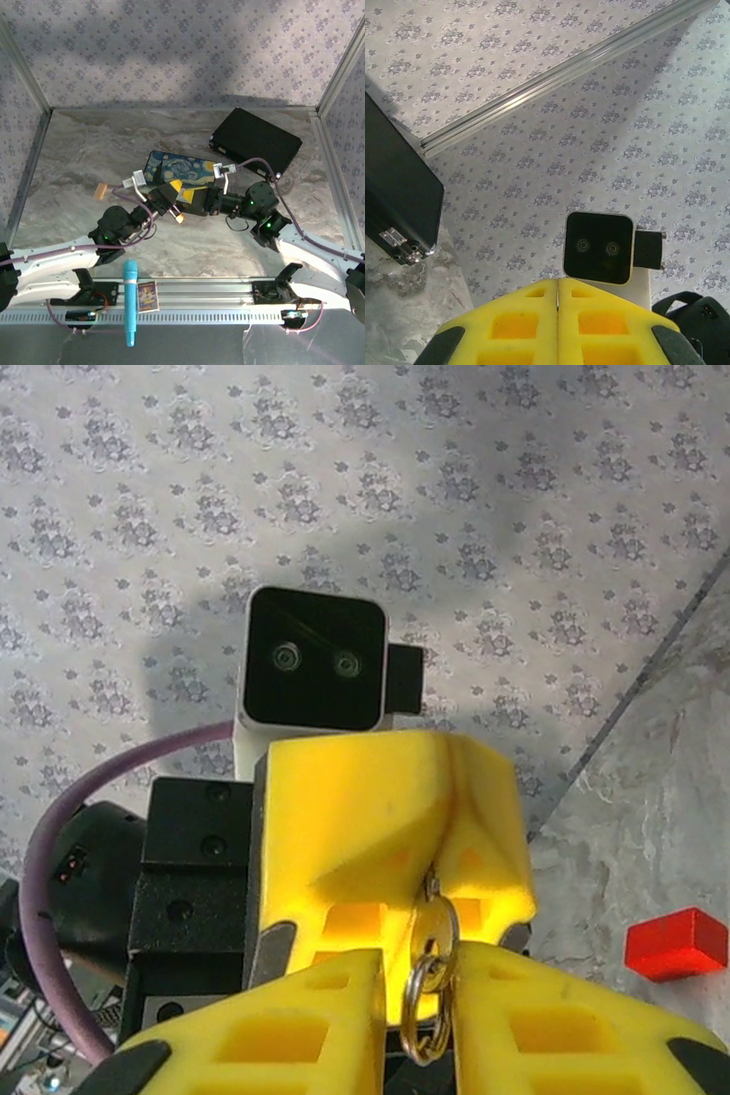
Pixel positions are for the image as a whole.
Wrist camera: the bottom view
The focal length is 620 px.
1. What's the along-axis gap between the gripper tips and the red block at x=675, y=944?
The fingertips would draw level with the red block at x=675, y=944 after a forward move of 223 millimetres.
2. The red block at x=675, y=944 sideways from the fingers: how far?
The sideways correction needed to align the end effector with the red block at x=675, y=944 is 166 millimetres right.
